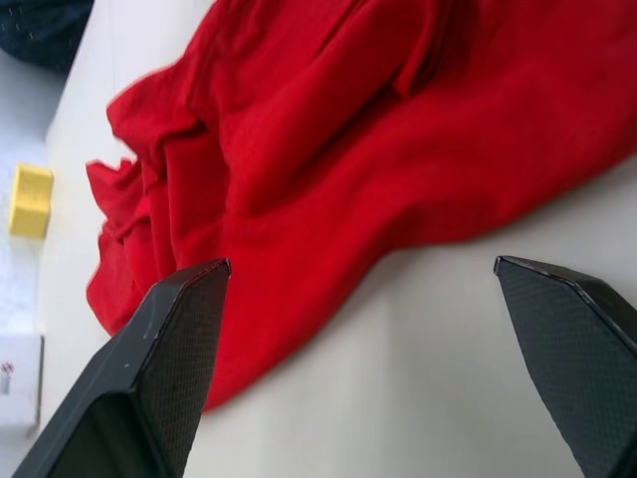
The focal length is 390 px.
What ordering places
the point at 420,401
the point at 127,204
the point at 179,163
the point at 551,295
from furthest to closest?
the point at 127,204, the point at 179,163, the point at 420,401, the point at 551,295

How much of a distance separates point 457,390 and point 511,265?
1.37 inches

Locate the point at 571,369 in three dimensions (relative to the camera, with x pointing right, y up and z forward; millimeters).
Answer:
(45, -24, 70)

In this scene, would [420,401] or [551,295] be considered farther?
[420,401]

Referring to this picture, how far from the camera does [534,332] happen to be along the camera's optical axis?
0.262 ft

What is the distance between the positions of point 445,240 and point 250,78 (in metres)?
0.13

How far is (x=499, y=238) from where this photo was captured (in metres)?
0.10

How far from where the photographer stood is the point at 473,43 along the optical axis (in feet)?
0.34

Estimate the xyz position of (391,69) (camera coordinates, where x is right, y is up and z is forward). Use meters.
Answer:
(0.021, 0.050, 0.115)

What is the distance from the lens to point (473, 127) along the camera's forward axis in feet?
0.32

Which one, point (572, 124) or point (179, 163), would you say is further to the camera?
point (179, 163)

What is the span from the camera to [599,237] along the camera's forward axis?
8.3 centimetres

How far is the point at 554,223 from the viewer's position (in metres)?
0.09

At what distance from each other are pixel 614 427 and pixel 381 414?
2.49 inches

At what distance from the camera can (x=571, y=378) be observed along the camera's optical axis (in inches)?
2.75

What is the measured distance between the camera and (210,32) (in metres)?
0.19

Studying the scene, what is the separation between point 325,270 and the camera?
129 millimetres

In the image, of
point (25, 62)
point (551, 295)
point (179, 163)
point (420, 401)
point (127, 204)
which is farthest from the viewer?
point (25, 62)

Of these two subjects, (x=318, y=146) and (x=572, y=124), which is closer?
(x=572, y=124)

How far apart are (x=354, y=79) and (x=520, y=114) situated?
0.160 ft

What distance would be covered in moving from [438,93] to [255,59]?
11.2 centimetres

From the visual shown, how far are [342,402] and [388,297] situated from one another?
3.8 centimetres

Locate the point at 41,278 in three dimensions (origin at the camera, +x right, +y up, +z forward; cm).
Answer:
(-44.7, -6.5, 62.5)
